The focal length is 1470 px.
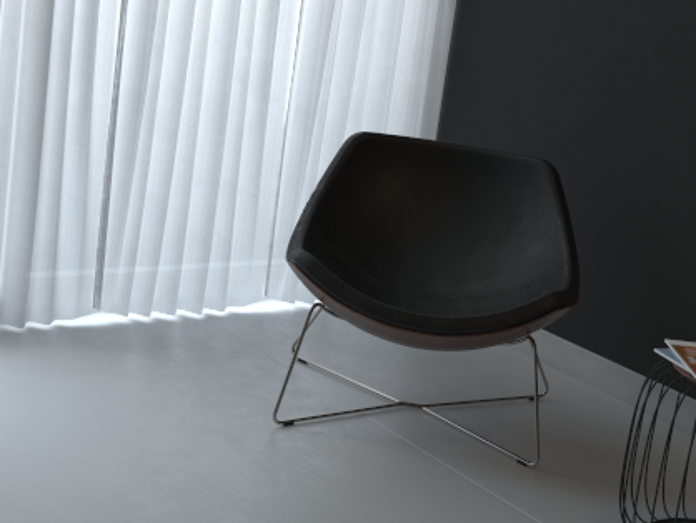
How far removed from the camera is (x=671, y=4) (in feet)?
13.6

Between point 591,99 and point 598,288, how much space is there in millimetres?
570

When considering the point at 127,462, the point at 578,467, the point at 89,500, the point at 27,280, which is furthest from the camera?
the point at 27,280

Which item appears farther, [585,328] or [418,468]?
[585,328]

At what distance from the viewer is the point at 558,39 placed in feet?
14.8

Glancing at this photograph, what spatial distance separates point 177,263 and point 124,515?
144 centimetres

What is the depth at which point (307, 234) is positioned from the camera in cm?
397

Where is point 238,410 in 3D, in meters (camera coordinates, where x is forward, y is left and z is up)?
(3.88, 0.29, -0.39)

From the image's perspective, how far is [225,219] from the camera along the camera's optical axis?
4591mm

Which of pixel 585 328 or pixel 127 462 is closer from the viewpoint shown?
pixel 127 462

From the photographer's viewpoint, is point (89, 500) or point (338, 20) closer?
point (89, 500)

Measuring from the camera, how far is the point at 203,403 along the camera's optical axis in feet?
12.8

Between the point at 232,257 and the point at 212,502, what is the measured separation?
4.87 feet

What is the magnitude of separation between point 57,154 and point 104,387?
718 mm

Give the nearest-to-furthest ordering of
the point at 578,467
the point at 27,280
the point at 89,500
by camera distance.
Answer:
the point at 89,500
the point at 578,467
the point at 27,280

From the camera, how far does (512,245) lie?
415 cm

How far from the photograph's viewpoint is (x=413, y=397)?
416 centimetres

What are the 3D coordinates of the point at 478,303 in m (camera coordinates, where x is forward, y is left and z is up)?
(4.02, -0.36, -0.12)

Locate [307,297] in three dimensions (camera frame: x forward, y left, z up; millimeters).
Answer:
(4864, 136, -118)

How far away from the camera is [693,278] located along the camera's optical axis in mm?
4142

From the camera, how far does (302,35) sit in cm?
461

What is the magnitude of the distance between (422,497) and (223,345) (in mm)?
1085

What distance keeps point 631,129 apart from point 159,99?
4.58ft
